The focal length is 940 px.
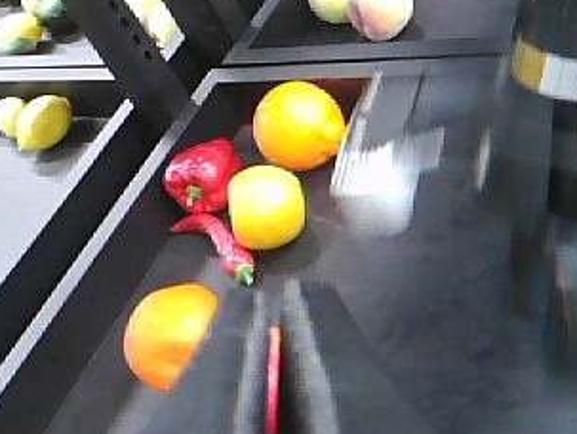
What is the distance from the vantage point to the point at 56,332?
898 millimetres

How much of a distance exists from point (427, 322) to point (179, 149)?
363mm

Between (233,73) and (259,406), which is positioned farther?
(233,73)

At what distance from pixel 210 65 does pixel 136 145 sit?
0.151 meters

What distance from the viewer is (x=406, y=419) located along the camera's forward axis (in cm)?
8.5

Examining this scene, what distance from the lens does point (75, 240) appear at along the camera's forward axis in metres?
1.032

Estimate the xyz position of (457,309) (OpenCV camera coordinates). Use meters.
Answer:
(0.139, 0.076, 0.784)

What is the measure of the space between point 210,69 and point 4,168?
12.55 inches

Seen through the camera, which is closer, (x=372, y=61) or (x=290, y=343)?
(x=290, y=343)

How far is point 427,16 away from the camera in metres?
1.087

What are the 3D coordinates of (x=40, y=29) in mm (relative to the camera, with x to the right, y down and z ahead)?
(-382, -287, 1403)

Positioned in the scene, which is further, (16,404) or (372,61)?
(372,61)

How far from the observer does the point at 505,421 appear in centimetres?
70.1

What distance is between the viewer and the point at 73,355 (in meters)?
0.918

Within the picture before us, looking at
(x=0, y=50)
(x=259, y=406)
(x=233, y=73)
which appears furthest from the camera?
(x=0, y=50)

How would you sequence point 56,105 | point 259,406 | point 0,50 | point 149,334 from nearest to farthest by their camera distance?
point 259,406, point 149,334, point 56,105, point 0,50

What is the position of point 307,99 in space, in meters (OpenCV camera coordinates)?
(0.019, -0.118, 0.937)

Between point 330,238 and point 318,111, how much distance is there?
0.131 meters

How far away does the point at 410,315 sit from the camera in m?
0.802

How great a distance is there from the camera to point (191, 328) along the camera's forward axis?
2.614ft

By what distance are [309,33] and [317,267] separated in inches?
14.91

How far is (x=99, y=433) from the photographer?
87.1 cm

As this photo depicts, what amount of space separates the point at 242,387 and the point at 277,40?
3.465 feet
